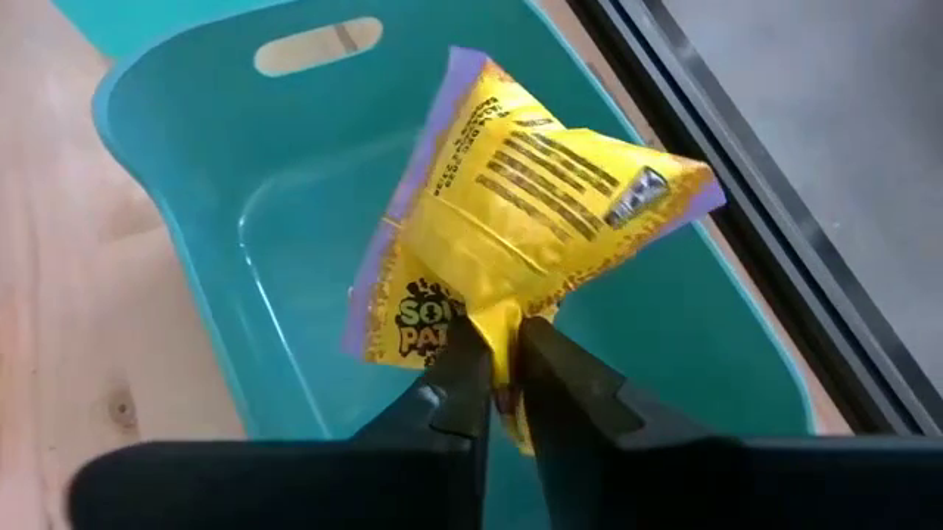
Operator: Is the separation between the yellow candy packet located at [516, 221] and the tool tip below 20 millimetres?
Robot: no
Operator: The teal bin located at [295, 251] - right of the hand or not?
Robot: no
